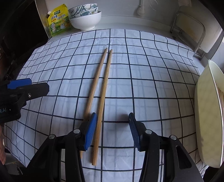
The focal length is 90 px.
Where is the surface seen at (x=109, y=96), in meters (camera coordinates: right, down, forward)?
(-0.005, 0.001, 0.142)

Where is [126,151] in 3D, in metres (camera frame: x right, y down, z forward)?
(0.020, 0.081, 0.103)

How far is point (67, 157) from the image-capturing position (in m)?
0.043

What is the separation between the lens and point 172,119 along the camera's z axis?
120mm

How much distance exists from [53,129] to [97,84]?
0.370 feet

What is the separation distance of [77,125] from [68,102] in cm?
4.4

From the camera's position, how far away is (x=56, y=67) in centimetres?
17.9

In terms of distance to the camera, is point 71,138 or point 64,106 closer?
point 71,138

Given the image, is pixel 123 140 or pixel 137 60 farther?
pixel 137 60

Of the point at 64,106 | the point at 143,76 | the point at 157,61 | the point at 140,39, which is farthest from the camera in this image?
the point at 140,39

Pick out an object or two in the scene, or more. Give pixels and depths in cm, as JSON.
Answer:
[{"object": "cloth", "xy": [147, 78], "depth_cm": 15.6}]

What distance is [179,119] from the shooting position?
118 mm

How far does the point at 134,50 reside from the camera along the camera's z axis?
194 millimetres

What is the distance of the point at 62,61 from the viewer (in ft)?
0.610

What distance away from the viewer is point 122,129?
0.119 meters

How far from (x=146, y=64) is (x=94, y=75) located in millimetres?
116

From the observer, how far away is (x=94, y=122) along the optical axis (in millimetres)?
105

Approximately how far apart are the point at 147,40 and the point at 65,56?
0.249 meters
